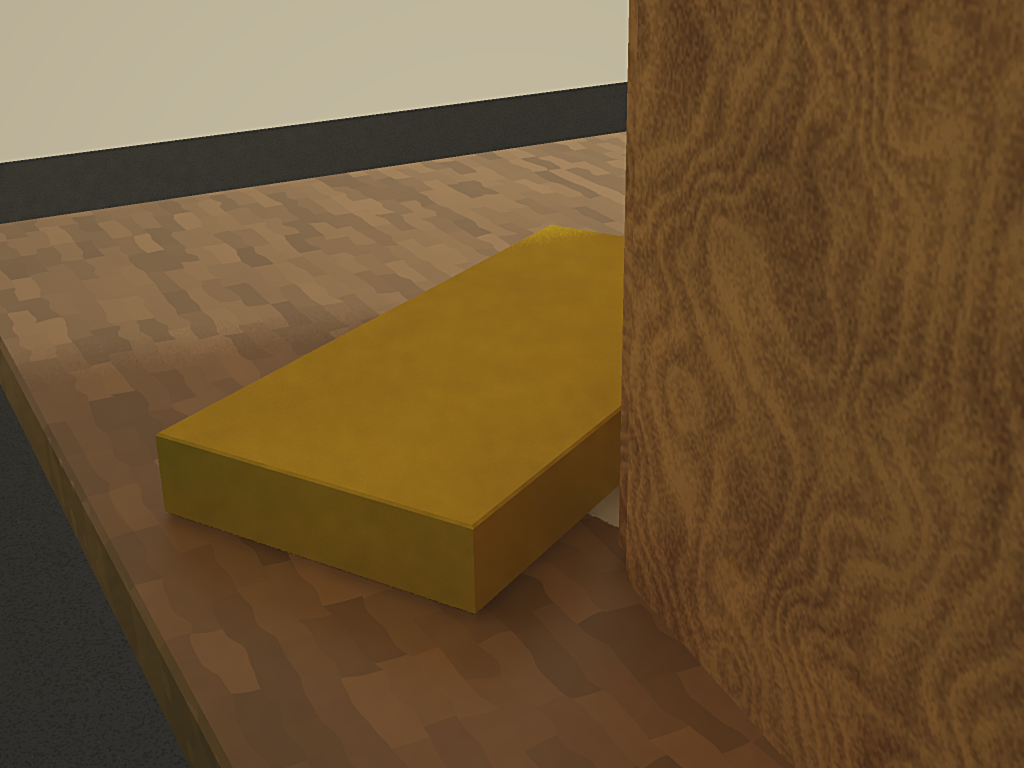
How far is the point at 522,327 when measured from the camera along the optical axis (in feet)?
1.67

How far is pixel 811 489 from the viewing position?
297 mm

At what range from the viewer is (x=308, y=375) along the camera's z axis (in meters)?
0.47

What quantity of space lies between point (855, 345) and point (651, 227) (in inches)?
3.52

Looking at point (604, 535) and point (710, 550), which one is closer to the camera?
point (710, 550)

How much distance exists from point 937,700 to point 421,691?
13.9 centimetres

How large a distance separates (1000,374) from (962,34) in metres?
0.06

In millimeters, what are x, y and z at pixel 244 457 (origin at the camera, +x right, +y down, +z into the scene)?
(-81, 22, 414)

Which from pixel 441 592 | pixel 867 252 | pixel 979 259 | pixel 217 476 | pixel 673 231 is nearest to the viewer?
pixel 979 259

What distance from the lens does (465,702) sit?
350mm

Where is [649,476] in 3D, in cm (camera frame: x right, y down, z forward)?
(3.8, 2.5, 37.5)

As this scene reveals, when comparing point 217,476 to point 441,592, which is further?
point 217,476

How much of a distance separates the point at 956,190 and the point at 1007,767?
104mm

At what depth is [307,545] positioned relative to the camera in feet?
1.35

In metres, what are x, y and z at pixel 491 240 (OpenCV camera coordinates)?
(-0.010, -0.073, 0.698)

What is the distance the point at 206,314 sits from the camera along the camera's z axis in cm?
60.7

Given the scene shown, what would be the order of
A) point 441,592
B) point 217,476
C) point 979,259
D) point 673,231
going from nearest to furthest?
point 979,259
point 673,231
point 441,592
point 217,476

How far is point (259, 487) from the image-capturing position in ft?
1.36

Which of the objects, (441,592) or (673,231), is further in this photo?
(441,592)

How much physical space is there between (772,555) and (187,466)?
7.70 inches

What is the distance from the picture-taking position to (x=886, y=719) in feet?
0.93

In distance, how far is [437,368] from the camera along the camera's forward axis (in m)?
0.47

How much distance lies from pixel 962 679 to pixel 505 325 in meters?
0.28
